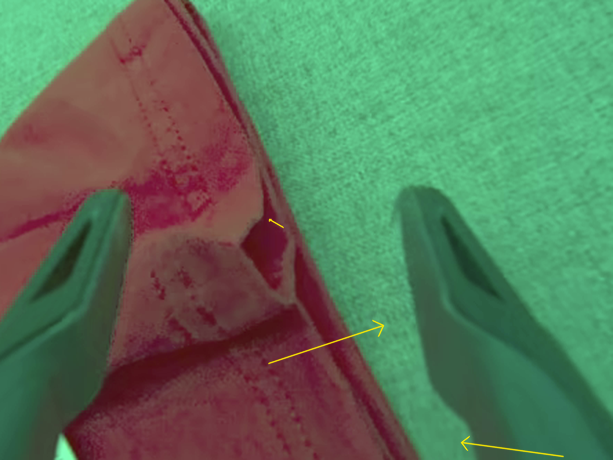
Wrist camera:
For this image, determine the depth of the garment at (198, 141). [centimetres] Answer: 13.1
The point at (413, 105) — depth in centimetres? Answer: 12.7
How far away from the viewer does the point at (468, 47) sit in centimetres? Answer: 12.6
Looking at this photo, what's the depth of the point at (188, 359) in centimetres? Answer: 12.2
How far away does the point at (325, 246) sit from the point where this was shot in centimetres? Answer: 12.5
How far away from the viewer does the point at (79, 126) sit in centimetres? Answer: 14.7
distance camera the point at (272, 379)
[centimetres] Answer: 11.7
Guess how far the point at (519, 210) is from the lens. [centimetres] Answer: 11.3
